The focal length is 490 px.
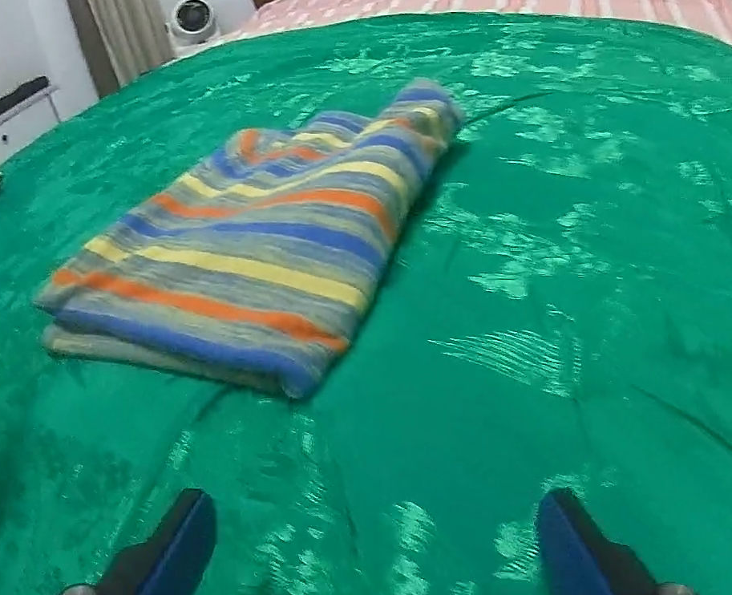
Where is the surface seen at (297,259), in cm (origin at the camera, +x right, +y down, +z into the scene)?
(-3.2, -1.8, 22.6)

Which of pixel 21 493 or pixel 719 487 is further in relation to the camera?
pixel 21 493

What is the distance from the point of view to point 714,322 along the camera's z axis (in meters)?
0.18

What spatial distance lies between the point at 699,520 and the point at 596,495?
38 millimetres

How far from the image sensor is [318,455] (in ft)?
0.55

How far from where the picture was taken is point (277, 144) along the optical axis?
1.244 feet

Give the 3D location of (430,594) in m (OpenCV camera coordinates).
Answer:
(0.019, 0.085, 0.124)

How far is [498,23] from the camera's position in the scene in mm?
784

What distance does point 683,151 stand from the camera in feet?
1.01

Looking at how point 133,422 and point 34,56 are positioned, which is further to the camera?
point 34,56

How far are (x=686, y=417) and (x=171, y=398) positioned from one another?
0.21 metres

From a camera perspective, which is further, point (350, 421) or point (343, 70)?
point (343, 70)

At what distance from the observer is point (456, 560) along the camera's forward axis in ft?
0.43

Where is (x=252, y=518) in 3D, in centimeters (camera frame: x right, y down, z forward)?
(-3.9, 7.4, 15.3)

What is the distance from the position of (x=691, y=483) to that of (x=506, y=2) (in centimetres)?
130.5

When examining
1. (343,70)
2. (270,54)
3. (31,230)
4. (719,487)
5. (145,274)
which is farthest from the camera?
(270,54)

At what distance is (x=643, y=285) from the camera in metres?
0.21

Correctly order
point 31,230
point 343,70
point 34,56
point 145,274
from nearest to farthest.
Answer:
point 145,274 → point 31,230 → point 343,70 → point 34,56

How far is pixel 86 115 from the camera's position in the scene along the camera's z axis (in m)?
0.88

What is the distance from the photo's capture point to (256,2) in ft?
5.91

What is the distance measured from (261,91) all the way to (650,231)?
53.3 cm

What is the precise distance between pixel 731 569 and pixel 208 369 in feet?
0.70

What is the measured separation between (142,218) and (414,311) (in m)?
0.19
